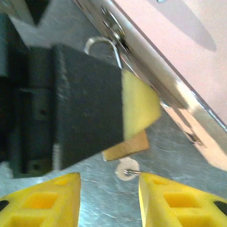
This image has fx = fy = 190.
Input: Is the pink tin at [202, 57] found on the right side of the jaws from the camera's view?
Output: Yes
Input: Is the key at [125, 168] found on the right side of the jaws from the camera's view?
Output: Yes
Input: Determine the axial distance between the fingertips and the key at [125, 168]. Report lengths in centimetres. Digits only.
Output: 6
